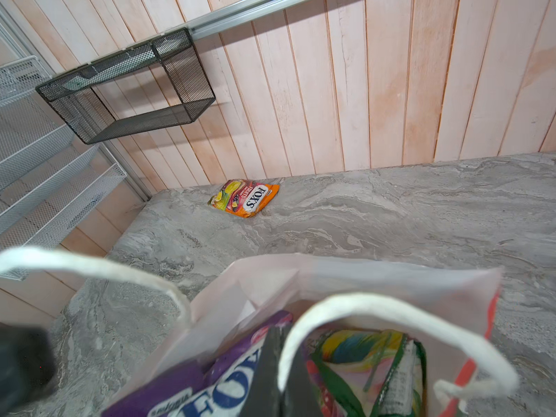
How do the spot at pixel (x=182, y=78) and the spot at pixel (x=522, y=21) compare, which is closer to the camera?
the spot at pixel (x=522, y=21)

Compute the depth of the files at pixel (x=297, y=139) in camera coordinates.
files not found

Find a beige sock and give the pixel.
beige sock not found

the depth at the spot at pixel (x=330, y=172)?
roughly 0.630 m

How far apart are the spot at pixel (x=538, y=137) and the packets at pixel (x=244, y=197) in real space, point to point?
roughly 0.631 m

